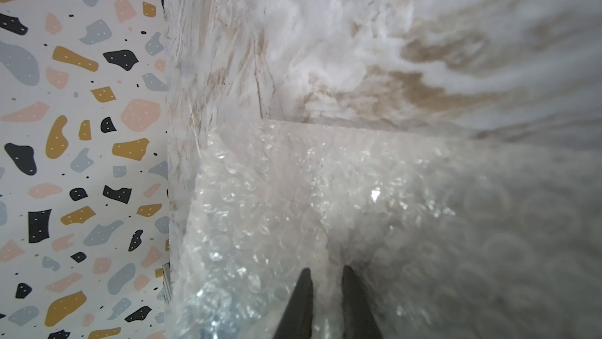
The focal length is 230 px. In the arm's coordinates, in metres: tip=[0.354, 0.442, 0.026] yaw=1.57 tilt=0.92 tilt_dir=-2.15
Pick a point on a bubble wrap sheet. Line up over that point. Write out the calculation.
Bubble wrap sheet: pixel (501, 246)
Going straight down, the gripper lands at: (341, 273)
Offset right in the picture ≈ 0.056 m
Offset up in the picture ≈ 0.029 m
Picture right, in the arm's axes = (cos(yaw), sin(yaw)) = (cos(1.57), sin(1.57)) = (0.001, 1.000)
Picture up, in the arm's axes = (-sin(yaw), cos(yaw)) = (-1.000, 0.001)
Move = offset right · picture right + offset up · picture up = 0.056 · (0.001, 1.000) + 0.029 · (-1.000, 0.001) = (-0.029, 0.056) m
Target = tip + move = (0.354, 0.442) + (-0.029, 0.056) = (0.325, 0.498) m
Distance to move = √((-0.029)² + 0.056²) = 0.063 m
Already lined up (within 0.02 m)? 0.063 ≥ 0.02, so no
